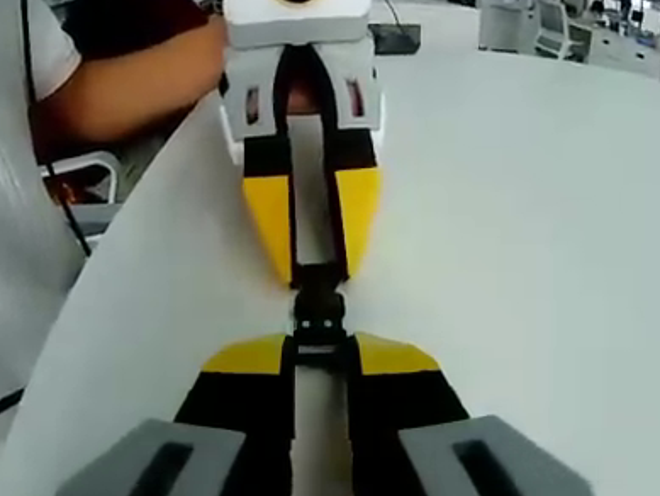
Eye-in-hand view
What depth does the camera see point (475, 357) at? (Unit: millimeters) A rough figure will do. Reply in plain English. Looking through the camera, point (475, 357) is about 131 millimetres away.
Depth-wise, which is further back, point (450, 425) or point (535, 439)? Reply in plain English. Between point (450, 425) and point (535, 439), the greater distance from the camera belongs to point (535, 439).
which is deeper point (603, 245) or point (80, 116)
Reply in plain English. As for point (603, 245) and point (80, 116), the farther away is point (80, 116).
